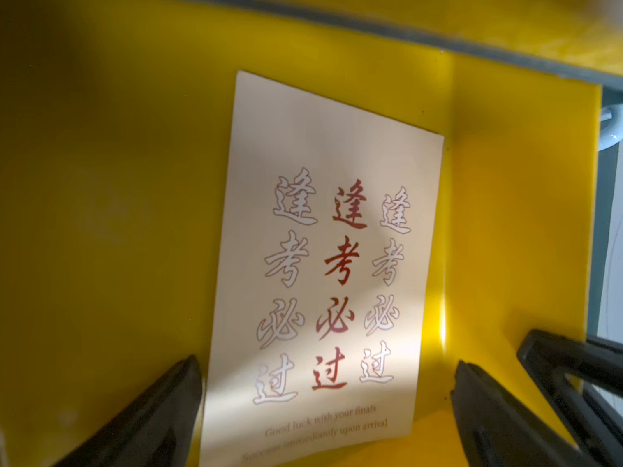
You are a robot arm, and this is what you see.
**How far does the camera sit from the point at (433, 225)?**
about 12.7 cm

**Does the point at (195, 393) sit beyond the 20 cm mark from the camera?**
nope

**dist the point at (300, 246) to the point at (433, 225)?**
about 6.5 cm

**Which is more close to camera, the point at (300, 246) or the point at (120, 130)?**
the point at (120, 130)

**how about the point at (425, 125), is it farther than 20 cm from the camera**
nope

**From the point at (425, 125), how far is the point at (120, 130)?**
about 11.4 cm

